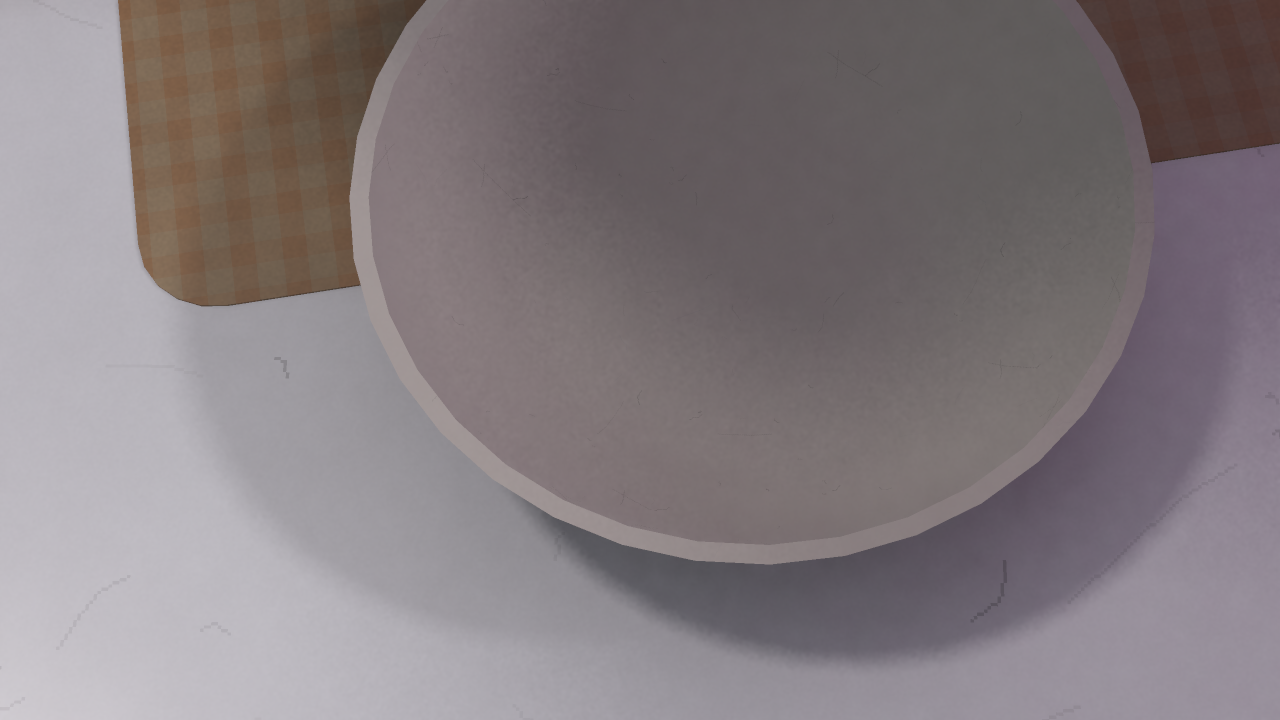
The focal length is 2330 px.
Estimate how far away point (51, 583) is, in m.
0.373
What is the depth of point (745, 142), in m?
0.398
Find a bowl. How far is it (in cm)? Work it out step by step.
Position in the image: (752, 255)
Opposite edges: (360, 282), (1145, 282)
Apparent span = 1145 - 360 = 785 px
Actual span ≈ 12.0 cm
Depth = focal length * actual span / apparent span = 2330 * 12.0 / 785 = 35.6 cm
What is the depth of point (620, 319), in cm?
38.5
